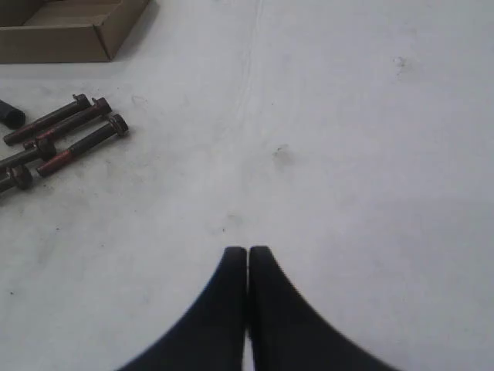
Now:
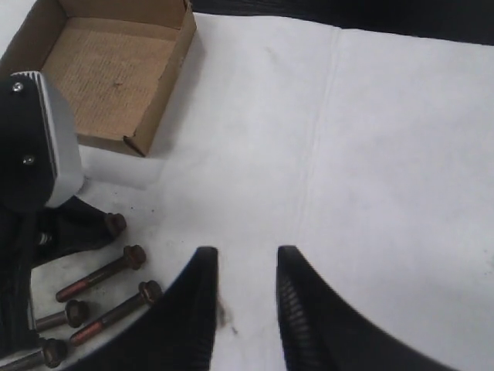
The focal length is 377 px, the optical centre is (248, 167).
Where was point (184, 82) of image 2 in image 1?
[144, 20]
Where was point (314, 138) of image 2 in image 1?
[253, 34]
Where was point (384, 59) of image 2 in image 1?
out of view
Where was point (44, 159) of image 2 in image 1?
moved
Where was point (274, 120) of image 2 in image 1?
[220, 29]
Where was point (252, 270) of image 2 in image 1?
[211, 107]
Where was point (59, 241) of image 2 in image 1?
moved
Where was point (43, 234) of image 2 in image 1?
moved
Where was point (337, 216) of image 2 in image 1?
[278, 69]
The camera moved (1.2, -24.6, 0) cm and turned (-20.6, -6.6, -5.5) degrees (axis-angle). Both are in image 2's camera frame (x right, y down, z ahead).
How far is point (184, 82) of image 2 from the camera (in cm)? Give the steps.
Same point in image 1: (144, 20)
Lens distortion: small
With the camera's turn undone = (144, 20) rotated by (20.6, 6.6, 5.5) degrees = (195, -174)
Shift in y = -174 - 82 = -256 px
Pixels from centre = -174 - 167 = -341 px
Depth = (focal length * move down - pixels from centre * move ahead) / shift = (377 * (-24.6) - (-341) * 0) / (-256) = (-9274.2 - 0) / (-256) = -9274.2 / (-256) = 36.2 cm
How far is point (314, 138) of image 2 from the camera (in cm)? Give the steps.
Same point in image 1: (253, 34)
Lens distortion: small
With the camera's turn undone = (253, 34) rotated by (20.6, 6.6, 5.5) degrees = (327, -149)
Shift in y = -149 - 138 = -287 px
Pixels from centre = -149 - 167 = -316 px
Depth = (focal length * move down - pixels from centre * move ahead) / shift = (377 * (-24.6) - (-316) * 0) / (-287) = (-9274.2 - 0) / (-287) = -9274.2 / (-287) = 32.3 cm
